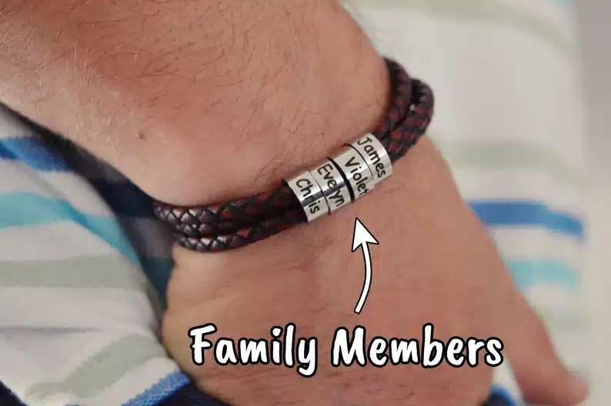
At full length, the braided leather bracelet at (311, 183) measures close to 7 cm.
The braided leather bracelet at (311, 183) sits 21 cm from the camera.
